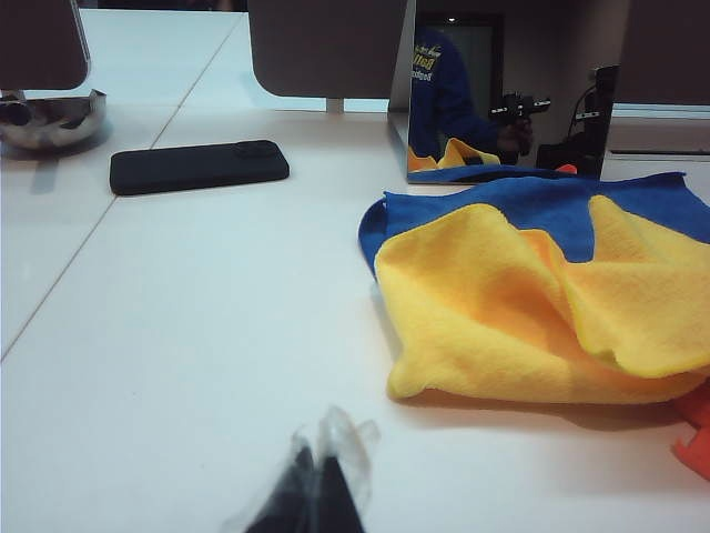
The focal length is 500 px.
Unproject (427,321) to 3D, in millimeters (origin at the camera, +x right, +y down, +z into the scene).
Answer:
(35, 30, 279)

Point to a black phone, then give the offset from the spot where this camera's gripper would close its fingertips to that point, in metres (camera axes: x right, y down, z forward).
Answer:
(198, 168), offset (-0.148, -0.132, 0.383)

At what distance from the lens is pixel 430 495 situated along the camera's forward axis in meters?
0.23

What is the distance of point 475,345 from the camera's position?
0.26 meters

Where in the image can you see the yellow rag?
[523,311]

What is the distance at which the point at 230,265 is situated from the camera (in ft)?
1.21

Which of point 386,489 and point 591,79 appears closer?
point 386,489

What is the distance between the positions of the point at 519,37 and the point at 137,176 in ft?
1.22

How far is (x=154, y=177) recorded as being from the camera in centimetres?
45.8

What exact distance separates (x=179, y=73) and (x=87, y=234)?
0.46 metres

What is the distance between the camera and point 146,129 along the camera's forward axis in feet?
1.90

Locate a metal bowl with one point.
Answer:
(49, 121)

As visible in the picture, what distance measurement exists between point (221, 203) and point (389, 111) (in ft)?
1.00

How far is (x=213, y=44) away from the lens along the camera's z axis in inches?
36.57

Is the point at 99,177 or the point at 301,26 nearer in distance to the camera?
the point at 99,177

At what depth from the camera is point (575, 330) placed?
0.830 ft

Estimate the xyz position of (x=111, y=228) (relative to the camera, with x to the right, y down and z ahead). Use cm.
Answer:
(-20.1, -3.2, 40.3)

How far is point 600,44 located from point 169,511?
1.651 ft

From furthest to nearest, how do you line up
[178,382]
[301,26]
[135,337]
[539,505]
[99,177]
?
[301,26] > [99,177] > [135,337] > [178,382] > [539,505]

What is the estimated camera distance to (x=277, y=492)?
227 mm
